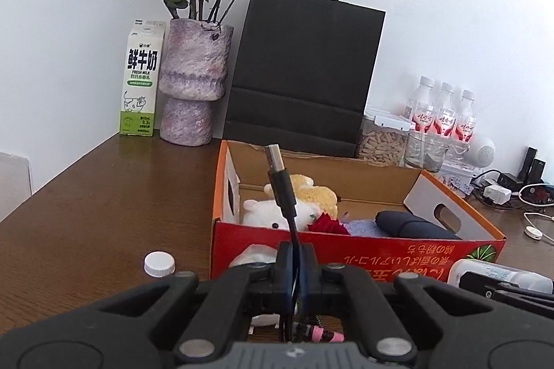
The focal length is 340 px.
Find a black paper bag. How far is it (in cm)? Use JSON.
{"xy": [307, 51], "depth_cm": 59.3}
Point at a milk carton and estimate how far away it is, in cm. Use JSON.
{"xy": [142, 60], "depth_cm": 58.1}
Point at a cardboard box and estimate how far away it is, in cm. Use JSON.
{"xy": [367, 187], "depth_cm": 53.4}
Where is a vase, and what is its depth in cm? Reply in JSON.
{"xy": [192, 72], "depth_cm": 57.1}
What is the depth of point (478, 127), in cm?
77.9
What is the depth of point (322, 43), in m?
0.589
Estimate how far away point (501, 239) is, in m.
0.340
